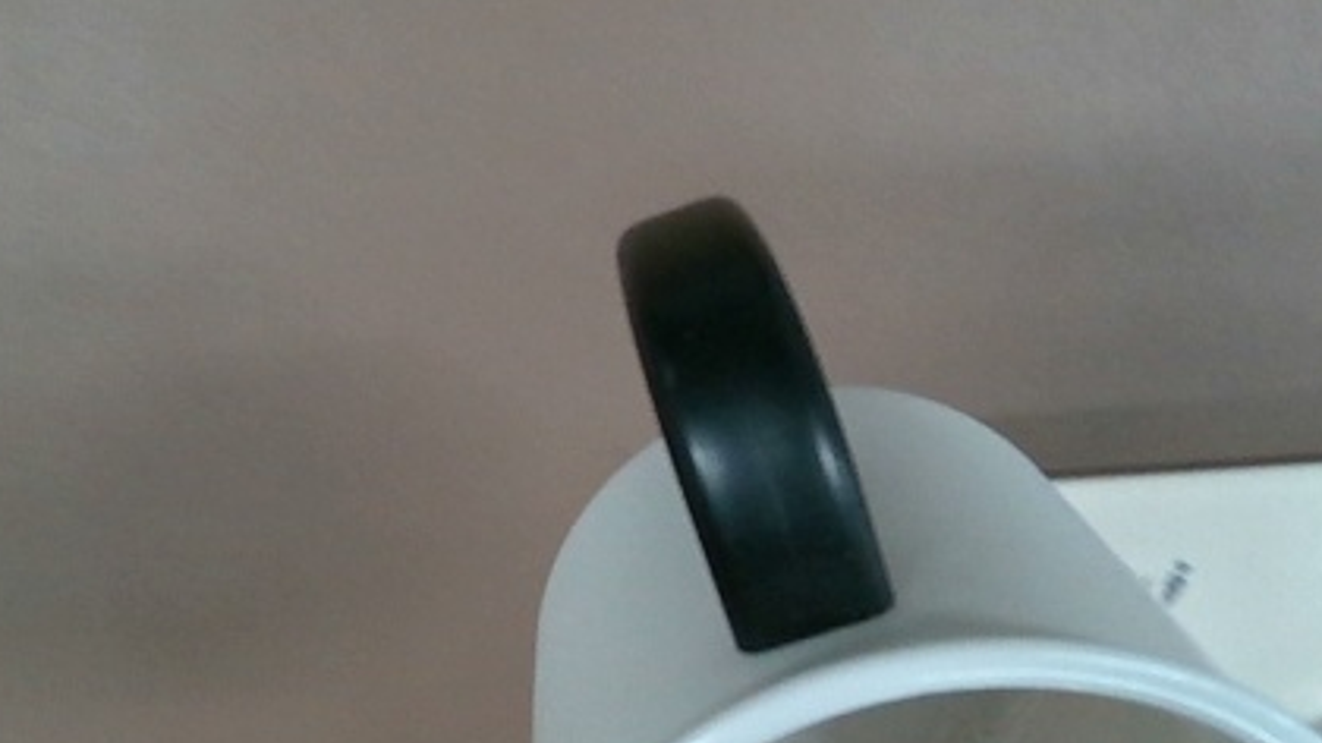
Operator: If you rotated this photo by 180 degrees, would the black handle be the lower of the two, compared with the cup?
(a) yes
(b) no
Robot: a
Operator: Rotate the picture 90 degrees clockwise: which edge, top or bottom, is the cup now closer to?
(a) top
(b) bottom
Robot: b
Operator: Is it false that the cup sits left of the photo's centre?
(a) yes
(b) no
Robot: a
